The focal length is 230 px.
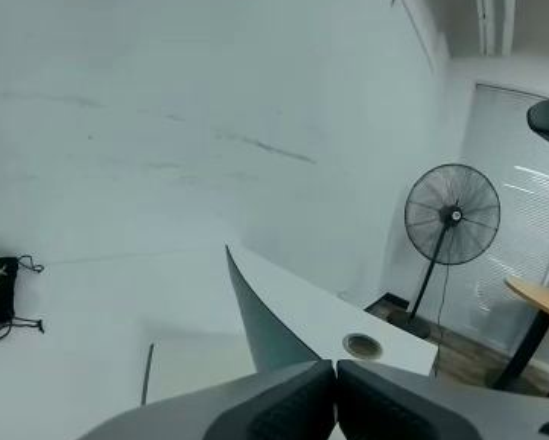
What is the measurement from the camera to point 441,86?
1630 millimetres

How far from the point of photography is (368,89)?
0.94 m

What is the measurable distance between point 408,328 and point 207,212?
1846 mm

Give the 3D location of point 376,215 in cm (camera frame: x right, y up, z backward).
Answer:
(63.3, 4.0, -135.1)

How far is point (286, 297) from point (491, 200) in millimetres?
1796

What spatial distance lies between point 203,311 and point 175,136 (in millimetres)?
386

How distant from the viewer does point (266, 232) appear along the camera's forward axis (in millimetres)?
780

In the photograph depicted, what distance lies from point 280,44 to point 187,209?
1.732 ft

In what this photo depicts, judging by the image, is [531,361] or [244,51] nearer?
[244,51]

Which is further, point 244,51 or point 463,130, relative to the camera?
point 463,130

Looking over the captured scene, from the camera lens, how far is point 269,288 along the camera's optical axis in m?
0.47

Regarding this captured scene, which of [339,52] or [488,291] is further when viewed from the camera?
[488,291]

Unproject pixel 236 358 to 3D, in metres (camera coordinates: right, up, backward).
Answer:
(-0.054, -0.169, -0.261)

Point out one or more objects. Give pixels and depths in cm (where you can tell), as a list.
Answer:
- standing fan [452, 223]: 141.7 cm
- raised cover [266, 320]
- page [192, 372]: 23.1 cm

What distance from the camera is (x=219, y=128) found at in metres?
0.58

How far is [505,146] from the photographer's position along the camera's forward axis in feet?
4.40

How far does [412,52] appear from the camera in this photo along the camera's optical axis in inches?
44.23

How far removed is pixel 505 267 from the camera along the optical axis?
4.306 ft
